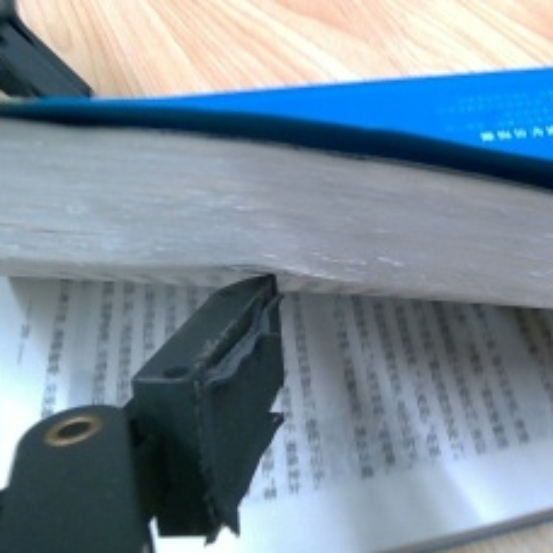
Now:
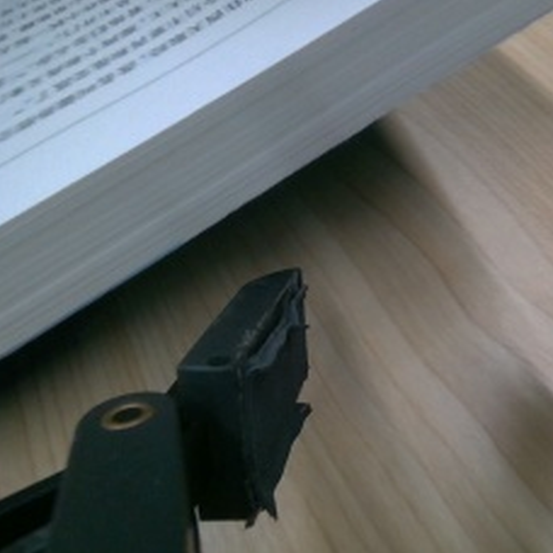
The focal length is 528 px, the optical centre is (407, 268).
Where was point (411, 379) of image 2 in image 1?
[540, 395]
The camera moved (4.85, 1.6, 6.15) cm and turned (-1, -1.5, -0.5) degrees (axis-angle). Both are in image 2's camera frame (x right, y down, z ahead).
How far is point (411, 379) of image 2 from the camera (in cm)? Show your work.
Same point in image 1: (540, 395)
Lens distortion: small
Corrected for the turn = (540, 395) rotated by (1, 1.5, 0.5) degrees = (553, 387)
Disparity in x = 553 − 411 = 142 px
Pixels from centre = 553 − 407 = 146 px
Depth = (focal length × move right − pixels from centre × move ahead) / disparity = (528 × 4.85 − 146 × 6.15) / 142 = (2560.8 − 897.9) / 142 = 1662.9 / 142 = 11.7 cm
